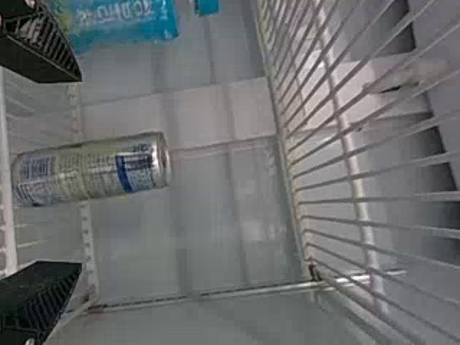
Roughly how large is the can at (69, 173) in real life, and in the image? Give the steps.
True size ≈ 13.5 cm
Endpoints: (13, 182), (168, 158)
Size in pixels = √((168 - 13)² + (182 - 158)²) = 157 px
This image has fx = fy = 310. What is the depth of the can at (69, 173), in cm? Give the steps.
Distance from the camera = focal length × true size / size in pixels = 310 × 13.5 / 157 = 26.7 cm
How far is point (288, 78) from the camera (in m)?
0.379
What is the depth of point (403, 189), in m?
0.407
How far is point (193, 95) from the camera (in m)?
0.431
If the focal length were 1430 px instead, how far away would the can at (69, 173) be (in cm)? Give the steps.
Distance from the camera = focal length × true size / size in pixels = 1430 × 13.5 / 157 = 123.0 cm
